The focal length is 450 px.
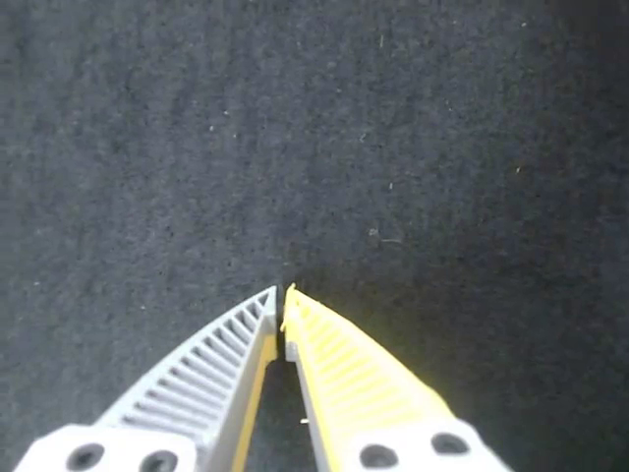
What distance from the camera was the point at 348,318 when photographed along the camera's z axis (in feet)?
0.43

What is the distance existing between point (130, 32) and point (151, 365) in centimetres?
10.4

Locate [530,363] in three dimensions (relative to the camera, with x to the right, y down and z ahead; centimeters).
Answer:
(6.4, 3.8, 12.7)

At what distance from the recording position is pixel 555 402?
0.13m

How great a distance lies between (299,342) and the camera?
0.11 m

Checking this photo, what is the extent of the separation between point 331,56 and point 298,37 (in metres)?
0.01

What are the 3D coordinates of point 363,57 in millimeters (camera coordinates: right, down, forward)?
(18, -53, 136)

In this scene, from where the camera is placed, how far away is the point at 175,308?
135mm

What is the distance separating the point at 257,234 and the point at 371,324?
0.04 m

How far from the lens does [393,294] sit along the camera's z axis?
131 mm

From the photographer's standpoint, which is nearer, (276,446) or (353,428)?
(353,428)

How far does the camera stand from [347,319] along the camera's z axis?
0.13 metres

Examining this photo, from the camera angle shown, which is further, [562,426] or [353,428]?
[562,426]

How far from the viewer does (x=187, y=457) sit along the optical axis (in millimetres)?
70

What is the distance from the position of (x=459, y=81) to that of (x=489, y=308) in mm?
67

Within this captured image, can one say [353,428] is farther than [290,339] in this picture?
No

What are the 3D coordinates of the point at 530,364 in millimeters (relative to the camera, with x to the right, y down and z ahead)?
(64, 38, 127)

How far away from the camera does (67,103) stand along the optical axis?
14.2cm

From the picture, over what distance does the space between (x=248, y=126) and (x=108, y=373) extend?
8.6 centimetres

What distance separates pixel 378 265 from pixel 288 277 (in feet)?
0.09

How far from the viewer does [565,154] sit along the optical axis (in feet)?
0.43
